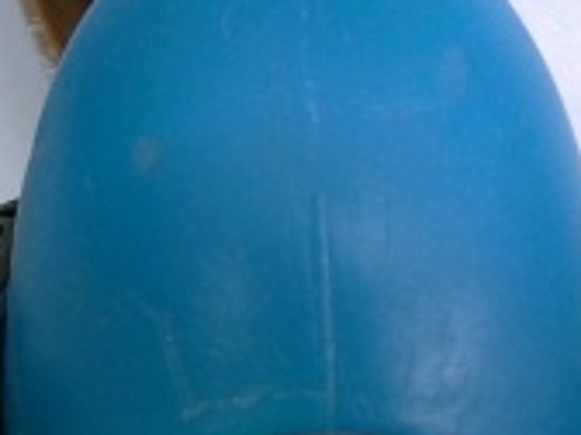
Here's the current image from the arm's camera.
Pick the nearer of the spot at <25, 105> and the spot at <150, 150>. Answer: The spot at <150, 150>
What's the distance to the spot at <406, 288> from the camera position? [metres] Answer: Approximately 0.070 m
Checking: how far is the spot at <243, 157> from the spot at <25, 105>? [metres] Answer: Approximately 0.342 m
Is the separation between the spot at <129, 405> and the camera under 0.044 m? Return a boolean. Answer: False
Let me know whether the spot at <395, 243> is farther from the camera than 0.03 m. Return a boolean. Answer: True
